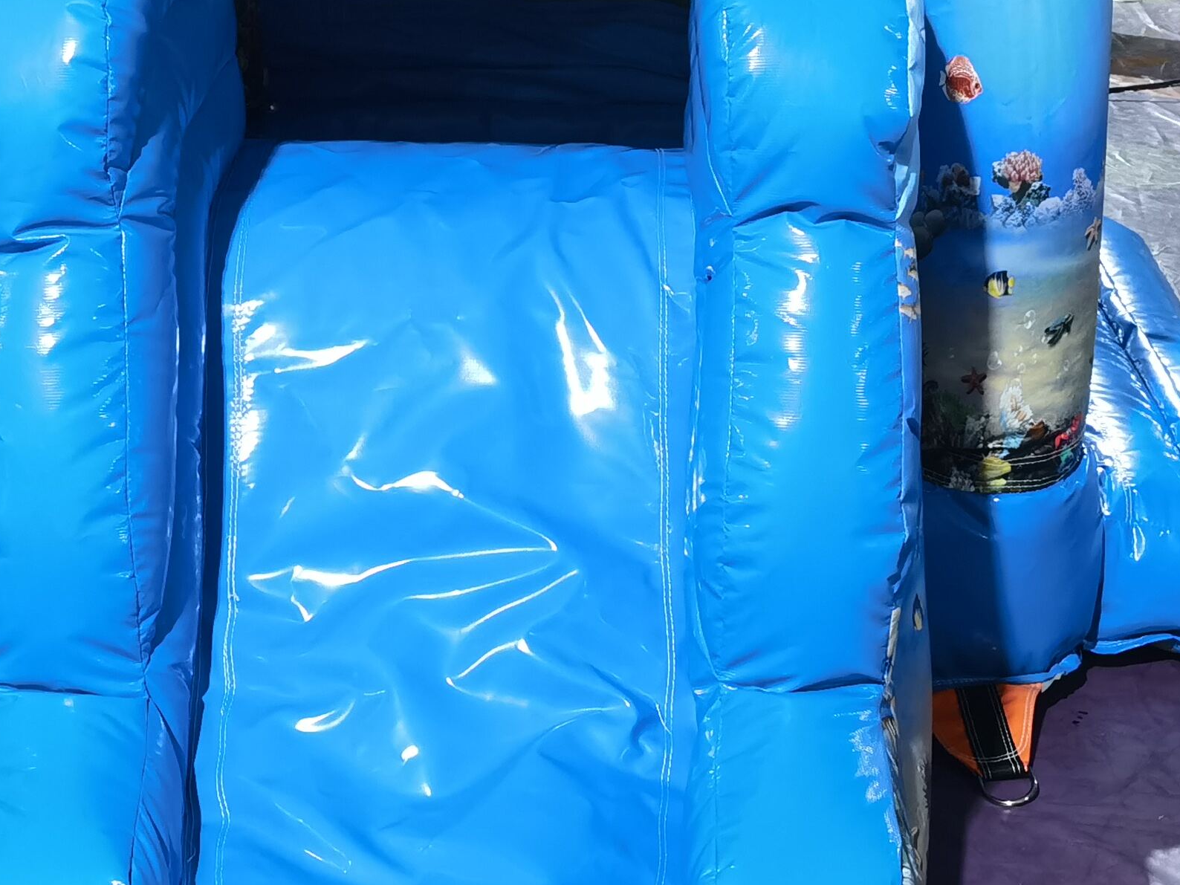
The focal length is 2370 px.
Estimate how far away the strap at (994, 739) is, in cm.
219.3
